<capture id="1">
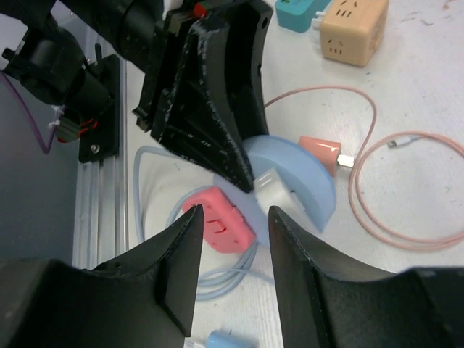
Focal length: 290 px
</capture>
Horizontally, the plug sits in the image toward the right.
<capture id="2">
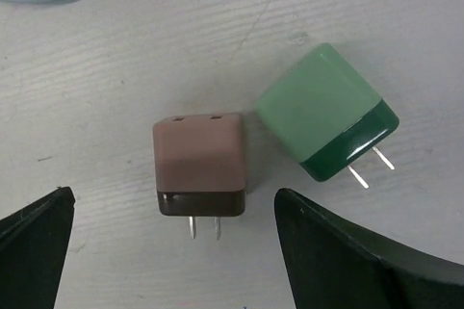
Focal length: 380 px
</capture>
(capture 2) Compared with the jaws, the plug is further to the right in the image.
